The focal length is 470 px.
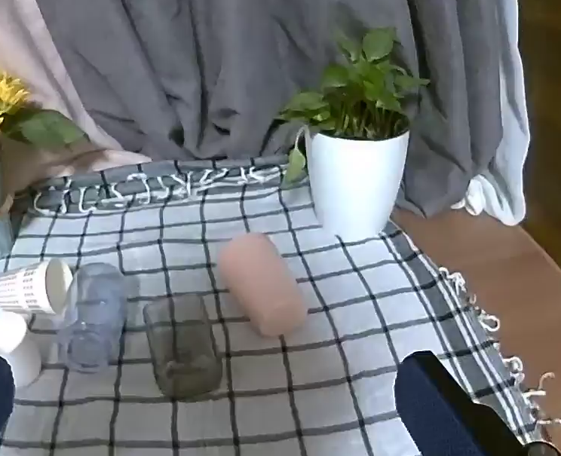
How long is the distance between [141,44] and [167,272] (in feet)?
1.065

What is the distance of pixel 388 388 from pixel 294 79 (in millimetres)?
507

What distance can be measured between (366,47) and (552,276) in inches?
15.69

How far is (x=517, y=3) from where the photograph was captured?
1.775 feet

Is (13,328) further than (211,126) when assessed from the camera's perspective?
No

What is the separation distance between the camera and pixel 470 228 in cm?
66.5

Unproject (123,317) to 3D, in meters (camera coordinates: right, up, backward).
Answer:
(-0.179, -0.105, -0.507)

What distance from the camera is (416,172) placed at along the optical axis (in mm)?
686

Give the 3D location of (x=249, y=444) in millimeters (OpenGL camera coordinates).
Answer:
(-22, -194, -385)

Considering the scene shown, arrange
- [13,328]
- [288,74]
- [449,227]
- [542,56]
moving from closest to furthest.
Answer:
[13,328]
[542,56]
[449,227]
[288,74]

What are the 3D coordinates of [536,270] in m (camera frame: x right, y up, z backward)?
(0.363, -0.059, -0.581)

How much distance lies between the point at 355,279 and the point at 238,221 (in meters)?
0.200

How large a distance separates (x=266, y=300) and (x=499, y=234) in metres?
0.397

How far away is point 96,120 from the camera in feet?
2.363

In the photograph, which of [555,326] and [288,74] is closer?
[555,326]

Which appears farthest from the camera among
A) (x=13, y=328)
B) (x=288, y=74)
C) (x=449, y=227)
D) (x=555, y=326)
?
(x=288, y=74)

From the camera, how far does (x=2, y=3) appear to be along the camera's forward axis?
52.7cm

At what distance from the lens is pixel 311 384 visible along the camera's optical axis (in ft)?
1.450

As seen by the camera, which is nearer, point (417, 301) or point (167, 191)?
point (417, 301)

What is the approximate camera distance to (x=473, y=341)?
477 millimetres

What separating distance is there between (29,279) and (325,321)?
0.344m

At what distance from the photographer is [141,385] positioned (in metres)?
0.435

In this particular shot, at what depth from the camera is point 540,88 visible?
22.14 inches
